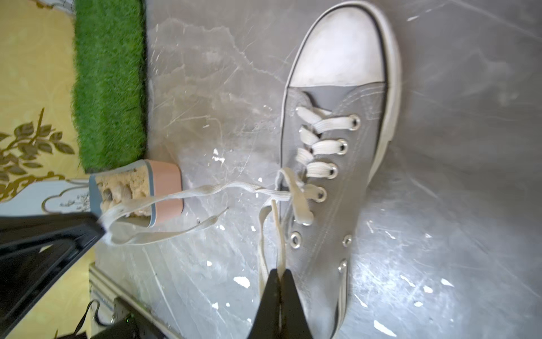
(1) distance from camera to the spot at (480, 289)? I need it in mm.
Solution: Roughly 127 mm.
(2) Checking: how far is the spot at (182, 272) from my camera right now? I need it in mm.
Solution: Roughly 312 mm.
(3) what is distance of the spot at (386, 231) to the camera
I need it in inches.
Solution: Roughly 6.1 in.
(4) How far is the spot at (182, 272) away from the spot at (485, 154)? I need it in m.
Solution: Roughly 0.384 m.
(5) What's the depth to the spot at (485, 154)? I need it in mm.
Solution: Roughly 123 mm.
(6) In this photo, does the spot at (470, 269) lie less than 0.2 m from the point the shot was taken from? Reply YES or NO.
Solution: YES.
